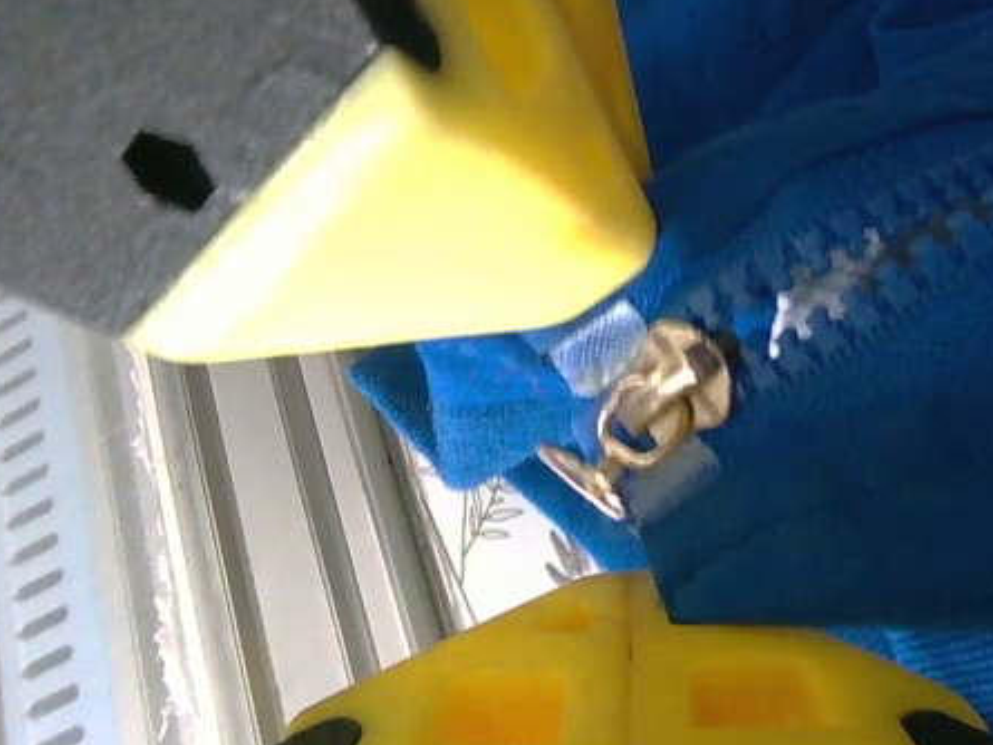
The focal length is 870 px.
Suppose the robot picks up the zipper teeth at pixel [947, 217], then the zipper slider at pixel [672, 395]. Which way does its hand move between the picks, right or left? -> Left.
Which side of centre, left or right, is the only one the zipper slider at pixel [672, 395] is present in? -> Right.
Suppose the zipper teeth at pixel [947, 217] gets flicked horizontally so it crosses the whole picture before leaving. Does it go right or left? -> Left.
